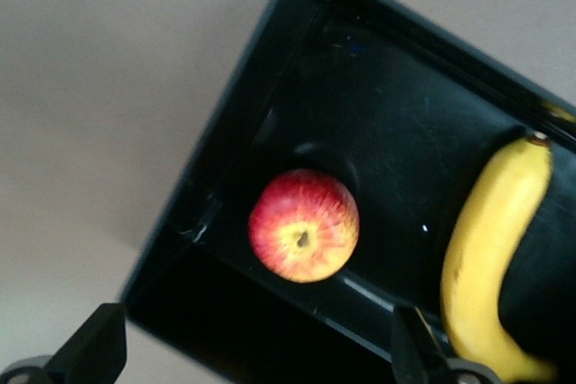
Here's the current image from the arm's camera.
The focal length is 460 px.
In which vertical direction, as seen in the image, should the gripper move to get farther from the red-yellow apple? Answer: down
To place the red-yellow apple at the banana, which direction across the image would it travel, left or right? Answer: right
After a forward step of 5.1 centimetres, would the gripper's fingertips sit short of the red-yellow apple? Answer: yep
